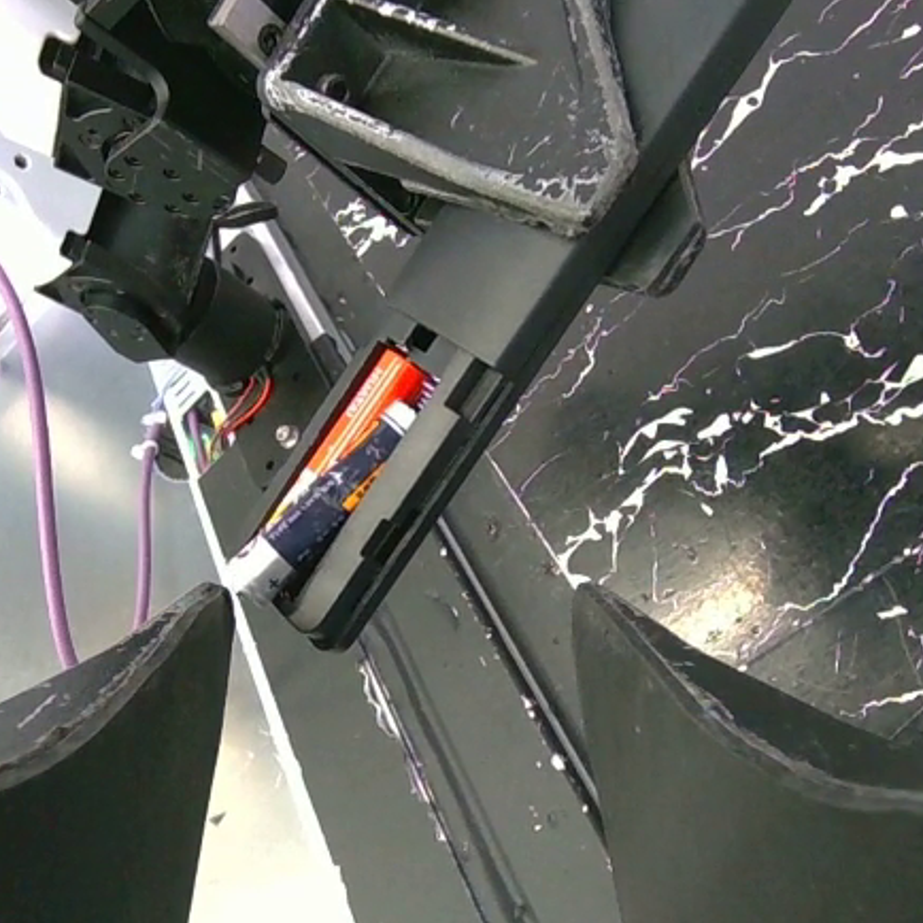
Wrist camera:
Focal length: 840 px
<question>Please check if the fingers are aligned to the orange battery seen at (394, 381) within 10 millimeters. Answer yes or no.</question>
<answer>no</answer>
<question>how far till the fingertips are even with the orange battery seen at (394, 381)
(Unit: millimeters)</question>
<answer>28</answer>
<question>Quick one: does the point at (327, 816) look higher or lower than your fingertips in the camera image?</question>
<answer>lower</answer>
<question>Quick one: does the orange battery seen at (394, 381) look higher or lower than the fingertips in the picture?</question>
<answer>higher</answer>
